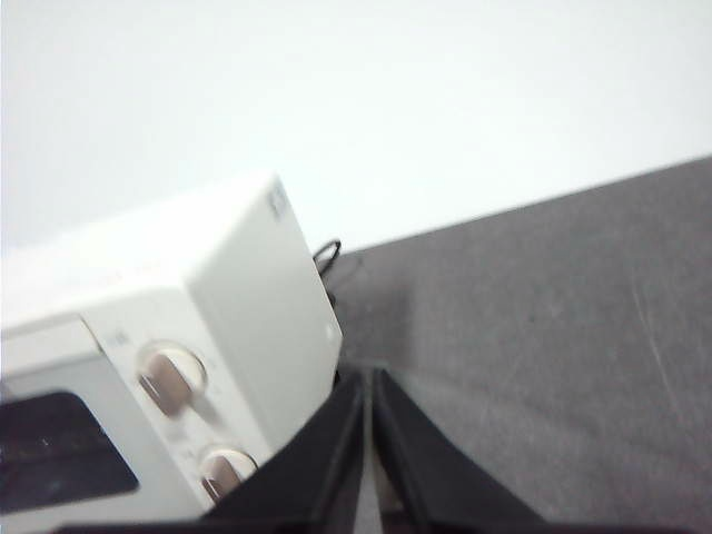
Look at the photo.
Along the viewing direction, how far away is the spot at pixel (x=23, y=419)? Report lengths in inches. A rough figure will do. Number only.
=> 12
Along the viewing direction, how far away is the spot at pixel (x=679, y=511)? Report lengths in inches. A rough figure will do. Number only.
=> 11
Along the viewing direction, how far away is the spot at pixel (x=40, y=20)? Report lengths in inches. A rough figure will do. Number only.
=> 26
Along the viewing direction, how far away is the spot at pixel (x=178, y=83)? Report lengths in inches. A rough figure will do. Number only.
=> 27
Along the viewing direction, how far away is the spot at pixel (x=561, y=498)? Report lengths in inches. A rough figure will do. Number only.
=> 12
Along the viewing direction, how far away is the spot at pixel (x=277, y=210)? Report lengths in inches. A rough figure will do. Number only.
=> 16
